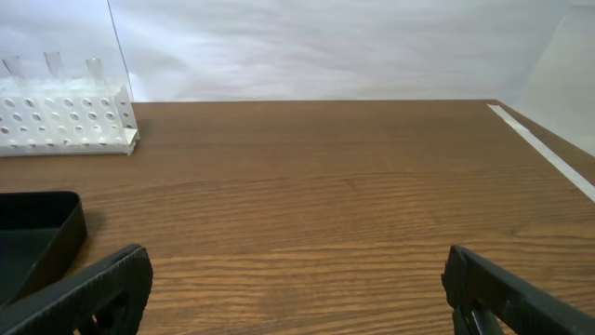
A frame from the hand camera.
> If the gripper were to line up with the white perforated plastic test-tube rack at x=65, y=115, would it shift left or right?
left
> Give the along-axis distance from the fingertip plane to the white perforated plastic test-tube rack. In m, please. Digits only.
0.280
